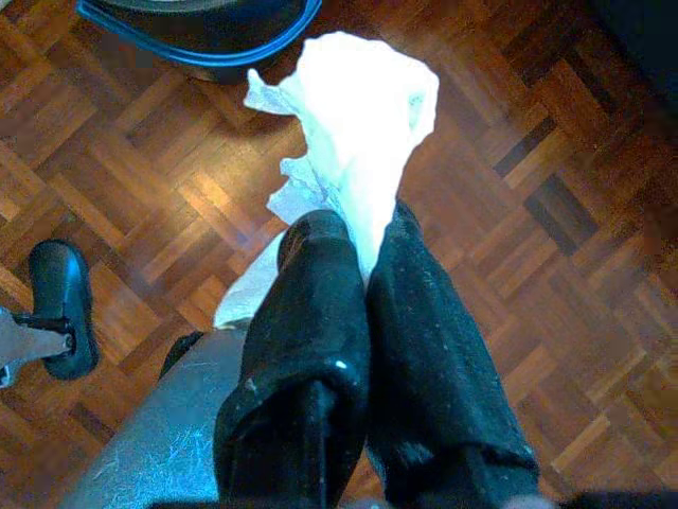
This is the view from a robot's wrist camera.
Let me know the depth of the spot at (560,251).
Estimated at 692 mm.

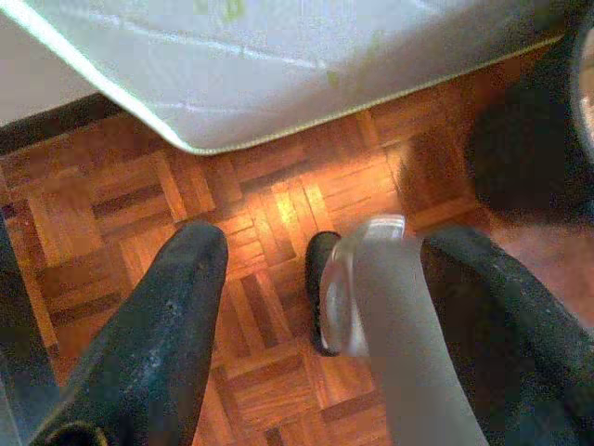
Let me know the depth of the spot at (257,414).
Estimated at 624 mm.

